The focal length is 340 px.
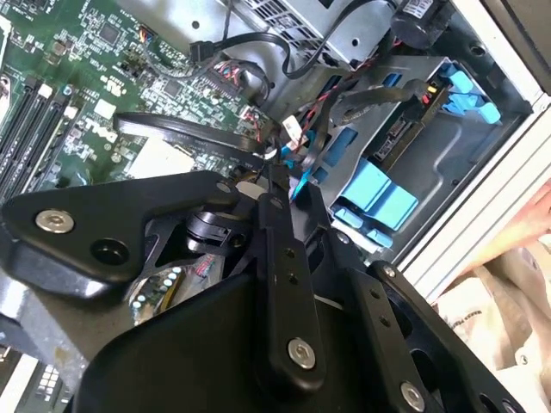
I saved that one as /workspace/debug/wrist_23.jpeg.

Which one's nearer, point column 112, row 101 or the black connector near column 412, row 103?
black connector near column 412, row 103

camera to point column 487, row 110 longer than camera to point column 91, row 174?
no

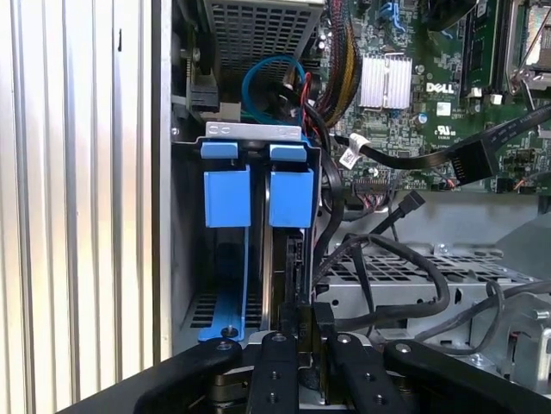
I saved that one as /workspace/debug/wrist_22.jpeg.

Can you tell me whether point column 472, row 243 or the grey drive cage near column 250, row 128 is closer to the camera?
grey drive cage near column 250, row 128

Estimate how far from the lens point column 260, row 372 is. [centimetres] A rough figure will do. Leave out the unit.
9

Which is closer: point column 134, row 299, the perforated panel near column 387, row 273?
perforated panel near column 387, row 273

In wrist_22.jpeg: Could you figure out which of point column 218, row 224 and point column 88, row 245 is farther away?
point column 88, row 245

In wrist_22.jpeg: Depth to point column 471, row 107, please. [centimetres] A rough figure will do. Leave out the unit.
30

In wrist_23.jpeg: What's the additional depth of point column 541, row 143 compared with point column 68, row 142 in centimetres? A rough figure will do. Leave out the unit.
16

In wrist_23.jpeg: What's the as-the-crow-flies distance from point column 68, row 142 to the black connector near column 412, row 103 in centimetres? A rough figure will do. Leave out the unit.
27

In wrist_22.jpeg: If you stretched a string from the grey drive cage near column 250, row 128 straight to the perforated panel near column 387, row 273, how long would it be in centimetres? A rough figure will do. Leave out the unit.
16

